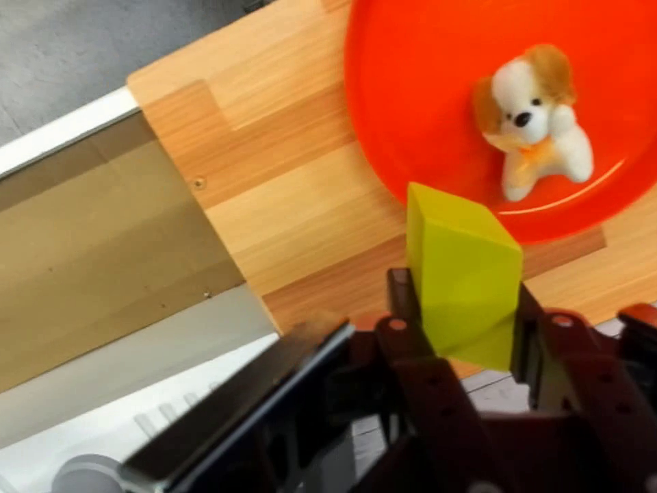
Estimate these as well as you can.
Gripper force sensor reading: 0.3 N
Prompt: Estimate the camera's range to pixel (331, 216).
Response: 11.0 in

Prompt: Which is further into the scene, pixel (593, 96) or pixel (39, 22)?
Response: Pixel (39, 22)

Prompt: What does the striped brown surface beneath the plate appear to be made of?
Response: Wood or wood laminate

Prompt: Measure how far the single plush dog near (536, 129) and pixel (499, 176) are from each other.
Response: 2.0 in

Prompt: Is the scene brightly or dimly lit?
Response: Brightly lit

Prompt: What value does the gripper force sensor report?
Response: The gripper force sensor reports 0.3 N.

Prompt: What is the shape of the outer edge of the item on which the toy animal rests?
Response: The outer edge appears to be round.

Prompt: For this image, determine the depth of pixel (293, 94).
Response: 10.1 in

